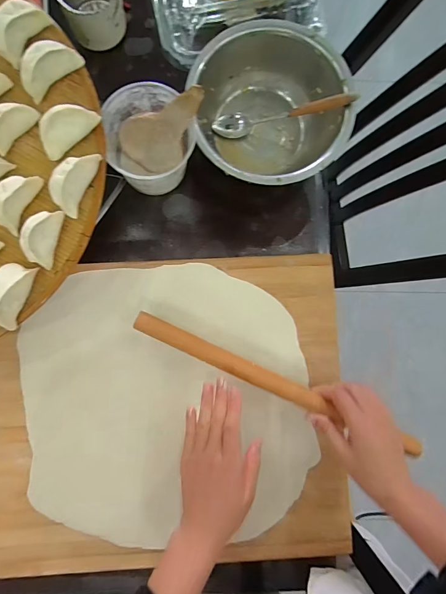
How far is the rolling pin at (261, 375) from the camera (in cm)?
42.8
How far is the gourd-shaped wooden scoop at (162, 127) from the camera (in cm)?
43.4
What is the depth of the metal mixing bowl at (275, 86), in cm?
47.9
